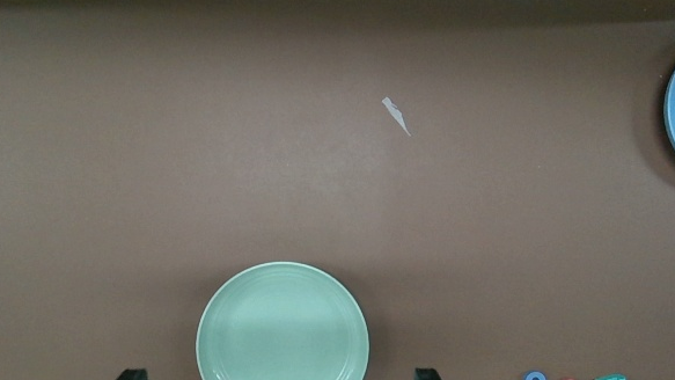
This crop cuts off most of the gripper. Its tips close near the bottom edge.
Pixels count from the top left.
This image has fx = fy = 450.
Is the green plate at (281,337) to the gripper's left or to its right?
Answer: left
Project the fingertip-to-green plate vector onto the approach axis: how long is it? Use m. Roughly is fine. Just the number.
Answer: 0.36
